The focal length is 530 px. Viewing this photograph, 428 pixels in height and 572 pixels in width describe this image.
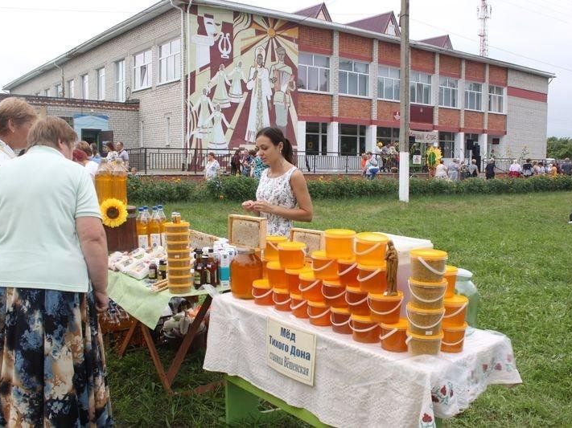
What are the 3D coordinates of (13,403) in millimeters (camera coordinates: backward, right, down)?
(-2489, -1286, 895)

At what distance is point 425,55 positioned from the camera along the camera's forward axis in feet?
96.9

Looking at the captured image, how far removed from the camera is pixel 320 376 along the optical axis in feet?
8.04

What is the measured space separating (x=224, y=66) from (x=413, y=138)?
43.1 ft

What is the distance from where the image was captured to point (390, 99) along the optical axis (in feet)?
92.2

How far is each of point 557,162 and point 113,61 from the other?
29923mm

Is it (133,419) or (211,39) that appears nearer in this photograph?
(133,419)

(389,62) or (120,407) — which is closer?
(120,407)

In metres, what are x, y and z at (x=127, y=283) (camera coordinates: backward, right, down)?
(-3.56, -1.07, 0.47)

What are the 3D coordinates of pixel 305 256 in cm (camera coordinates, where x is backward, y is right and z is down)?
(-306, 11, 25)

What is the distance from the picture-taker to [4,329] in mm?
2528

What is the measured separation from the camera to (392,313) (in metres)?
2.26

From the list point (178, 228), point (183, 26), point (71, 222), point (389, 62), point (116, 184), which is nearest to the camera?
point (71, 222)

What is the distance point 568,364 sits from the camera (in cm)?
438

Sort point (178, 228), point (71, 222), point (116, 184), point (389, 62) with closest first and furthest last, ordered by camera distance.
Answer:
point (71, 222) < point (178, 228) < point (116, 184) < point (389, 62)

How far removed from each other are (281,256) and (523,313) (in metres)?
3.91

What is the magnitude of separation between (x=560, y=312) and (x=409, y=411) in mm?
4430

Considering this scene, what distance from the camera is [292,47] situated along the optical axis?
23.6 m

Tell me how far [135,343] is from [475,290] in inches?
125

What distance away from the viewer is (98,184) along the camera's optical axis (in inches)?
158

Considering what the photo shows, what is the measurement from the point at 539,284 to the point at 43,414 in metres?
6.36

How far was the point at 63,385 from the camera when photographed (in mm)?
2504

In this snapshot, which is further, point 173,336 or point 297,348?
point 173,336
